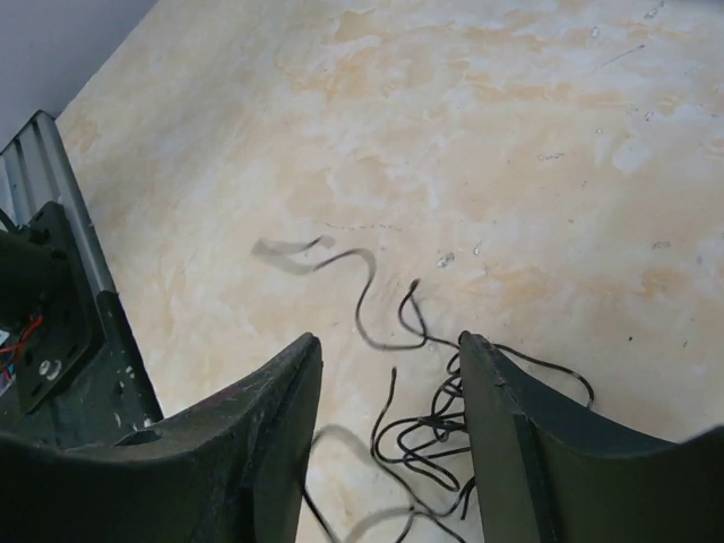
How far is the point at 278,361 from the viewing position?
0.120 m

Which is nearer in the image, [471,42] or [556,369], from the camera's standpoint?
[556,369]

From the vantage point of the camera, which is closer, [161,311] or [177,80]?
[161,311]

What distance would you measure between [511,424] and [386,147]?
8.15 inches

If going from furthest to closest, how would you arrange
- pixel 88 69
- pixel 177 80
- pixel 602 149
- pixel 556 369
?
pixel 88 69 → pixel 177 80 → pixel 602 149 → pixel 556 369

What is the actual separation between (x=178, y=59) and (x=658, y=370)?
0.463 metres

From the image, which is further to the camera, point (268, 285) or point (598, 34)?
point (268, 285)

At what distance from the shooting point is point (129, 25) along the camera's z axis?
0.592 metres

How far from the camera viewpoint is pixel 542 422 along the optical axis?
77mm

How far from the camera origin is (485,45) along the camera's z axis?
256 mm

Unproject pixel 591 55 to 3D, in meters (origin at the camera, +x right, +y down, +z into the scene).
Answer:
(0.106, -0.099, 0.216)

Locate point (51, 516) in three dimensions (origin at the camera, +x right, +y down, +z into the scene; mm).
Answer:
(-24, 19, 40)

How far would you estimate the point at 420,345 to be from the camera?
206 millimetres

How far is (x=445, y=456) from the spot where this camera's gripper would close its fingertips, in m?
0.062

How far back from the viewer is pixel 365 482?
7.67 inches

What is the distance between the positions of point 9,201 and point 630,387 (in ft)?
1.903

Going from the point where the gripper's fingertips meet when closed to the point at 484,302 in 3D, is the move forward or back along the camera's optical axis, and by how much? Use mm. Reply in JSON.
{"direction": "forward", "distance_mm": 49}

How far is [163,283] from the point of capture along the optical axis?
32.8 cm

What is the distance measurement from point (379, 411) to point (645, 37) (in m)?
0.200

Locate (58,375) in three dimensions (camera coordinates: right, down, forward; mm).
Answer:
(-194, 67, 330)

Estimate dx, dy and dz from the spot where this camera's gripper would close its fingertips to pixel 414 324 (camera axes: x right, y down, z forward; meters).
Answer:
(0.013, 0.001, 0.063)

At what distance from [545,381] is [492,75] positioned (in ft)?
0.519

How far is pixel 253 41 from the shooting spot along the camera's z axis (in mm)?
396

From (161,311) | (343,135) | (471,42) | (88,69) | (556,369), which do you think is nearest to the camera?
(556,369)

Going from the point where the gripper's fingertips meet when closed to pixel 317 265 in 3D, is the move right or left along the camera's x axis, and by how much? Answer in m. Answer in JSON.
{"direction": "left", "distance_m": 0.032}

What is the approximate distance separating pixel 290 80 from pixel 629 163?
239mm

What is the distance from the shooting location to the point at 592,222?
185 mm
